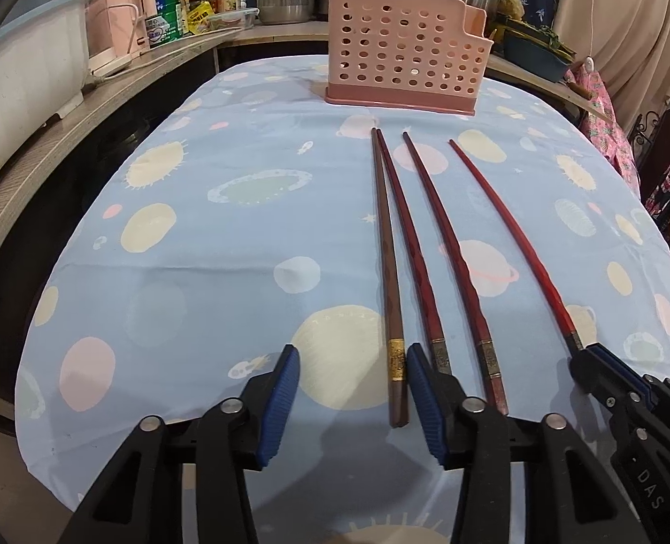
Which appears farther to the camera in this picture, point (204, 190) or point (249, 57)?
point (249, 57)

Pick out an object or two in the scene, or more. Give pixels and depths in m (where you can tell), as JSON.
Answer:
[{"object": "basket", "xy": [401, 55], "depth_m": 0.235}, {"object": "red chopstick", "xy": [514, 233], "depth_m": 0.173}, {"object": "wooden counter", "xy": [68, 126]}]

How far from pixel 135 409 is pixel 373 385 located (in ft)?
0.386

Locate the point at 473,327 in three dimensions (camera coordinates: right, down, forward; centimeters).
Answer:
(7.0, 2.9, 13.4)

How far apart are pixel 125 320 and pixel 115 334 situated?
11 mm

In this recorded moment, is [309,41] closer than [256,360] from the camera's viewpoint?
No

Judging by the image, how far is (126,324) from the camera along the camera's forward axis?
131 millimetres

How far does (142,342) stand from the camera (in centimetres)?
12.6

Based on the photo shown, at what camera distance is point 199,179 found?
201 mm

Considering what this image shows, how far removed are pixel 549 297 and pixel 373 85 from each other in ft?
0.882

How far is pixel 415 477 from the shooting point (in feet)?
0.309

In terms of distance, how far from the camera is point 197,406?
11.0 centimetres

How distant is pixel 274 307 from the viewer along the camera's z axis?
0.462 feet

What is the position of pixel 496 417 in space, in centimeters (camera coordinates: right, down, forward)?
(4.5, 4.1, 6.5)

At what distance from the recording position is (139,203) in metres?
0.188

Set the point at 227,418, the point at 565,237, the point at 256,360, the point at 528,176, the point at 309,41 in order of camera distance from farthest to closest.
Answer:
the point at 309,41 → the point at 528,176 → the point at 565,237 → the point at 256,360 → the point at 227,418

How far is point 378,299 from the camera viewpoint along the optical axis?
14.5cm

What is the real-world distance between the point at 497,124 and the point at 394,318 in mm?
306
